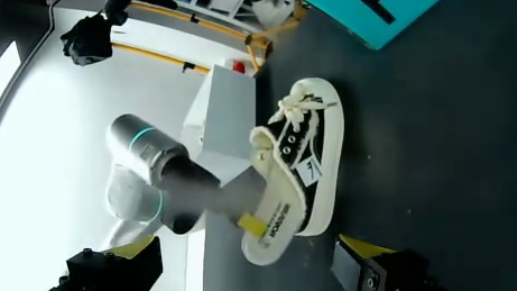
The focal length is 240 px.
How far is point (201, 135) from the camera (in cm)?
94.2
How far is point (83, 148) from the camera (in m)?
1.48
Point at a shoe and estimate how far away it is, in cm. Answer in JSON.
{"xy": [298, 146], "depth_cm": 32.3}
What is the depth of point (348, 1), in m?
0.23
